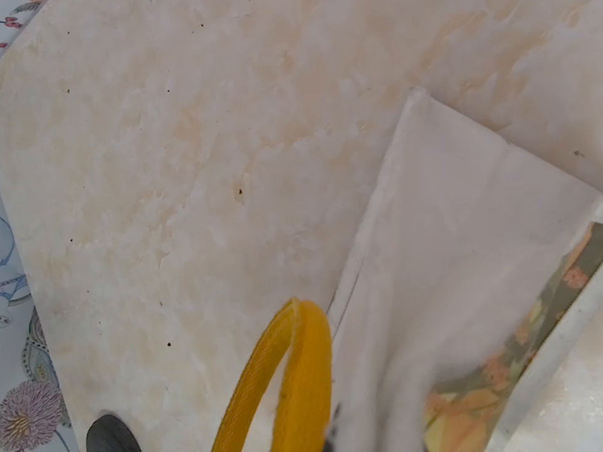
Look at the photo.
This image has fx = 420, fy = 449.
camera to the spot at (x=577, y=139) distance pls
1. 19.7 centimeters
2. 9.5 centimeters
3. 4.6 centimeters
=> 1. 19.7 centimeters
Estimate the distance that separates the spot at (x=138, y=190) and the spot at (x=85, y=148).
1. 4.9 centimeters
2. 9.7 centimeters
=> 2. 9.7 centimeters
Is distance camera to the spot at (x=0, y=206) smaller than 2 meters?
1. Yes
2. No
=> 1. Yes
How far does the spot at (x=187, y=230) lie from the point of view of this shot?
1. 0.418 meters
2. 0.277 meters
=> 1. 0.418 meters
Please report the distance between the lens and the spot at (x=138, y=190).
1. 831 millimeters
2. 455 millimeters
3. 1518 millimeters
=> 2. 455 millimeters
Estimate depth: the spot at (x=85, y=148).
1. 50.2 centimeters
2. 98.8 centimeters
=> 1. 50.2 centimeters
